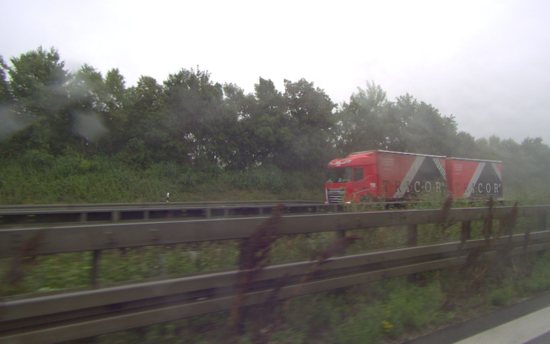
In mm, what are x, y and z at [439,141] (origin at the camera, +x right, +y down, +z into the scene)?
(23665, -4165, 50619)

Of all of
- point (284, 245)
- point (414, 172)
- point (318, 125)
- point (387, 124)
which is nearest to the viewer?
point (284, 245)

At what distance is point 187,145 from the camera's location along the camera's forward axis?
1193 inches

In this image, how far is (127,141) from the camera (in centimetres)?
2810

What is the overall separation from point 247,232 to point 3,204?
19453mm

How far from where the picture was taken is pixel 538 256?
6.05 metres

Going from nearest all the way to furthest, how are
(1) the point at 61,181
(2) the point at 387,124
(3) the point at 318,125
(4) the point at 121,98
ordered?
1. (1) the point at 61,181
2. (4) the point at 121,98
3. (3) the point at 318,125
4. (2) the point at 387,124

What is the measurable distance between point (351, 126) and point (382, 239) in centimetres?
3958

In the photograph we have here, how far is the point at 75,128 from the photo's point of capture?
88.1 feet

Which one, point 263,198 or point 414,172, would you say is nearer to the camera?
point 414,172

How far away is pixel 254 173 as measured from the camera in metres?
31.6

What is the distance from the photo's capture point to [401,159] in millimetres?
24690

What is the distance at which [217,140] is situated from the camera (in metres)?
31.4

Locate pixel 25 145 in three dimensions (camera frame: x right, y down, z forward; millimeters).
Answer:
(-18788, -1949, 24890)

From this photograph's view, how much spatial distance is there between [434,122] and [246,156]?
29323mm

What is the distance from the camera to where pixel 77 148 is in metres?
26.1

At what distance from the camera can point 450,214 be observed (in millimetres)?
4452

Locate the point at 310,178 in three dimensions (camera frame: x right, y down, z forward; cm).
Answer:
(360, 69, 3508)

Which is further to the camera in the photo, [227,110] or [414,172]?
[227,110]

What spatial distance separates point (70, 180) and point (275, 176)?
55.1 feet

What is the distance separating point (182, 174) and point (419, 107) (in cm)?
3790

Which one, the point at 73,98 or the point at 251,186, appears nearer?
the point at 73,98

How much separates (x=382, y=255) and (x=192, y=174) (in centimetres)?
2518
